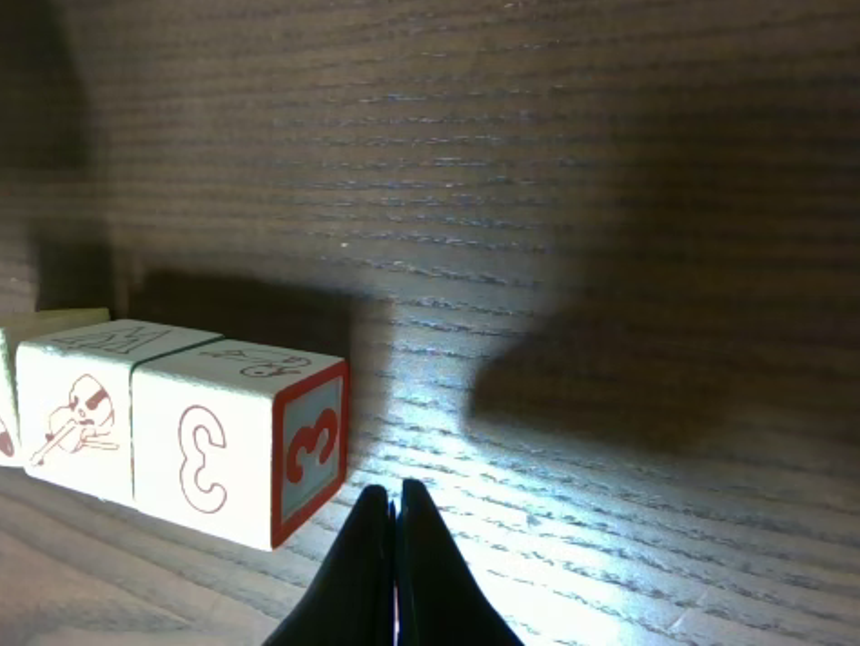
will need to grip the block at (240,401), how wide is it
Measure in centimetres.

4

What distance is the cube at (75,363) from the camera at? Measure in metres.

0.11

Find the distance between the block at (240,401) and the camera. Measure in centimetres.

10

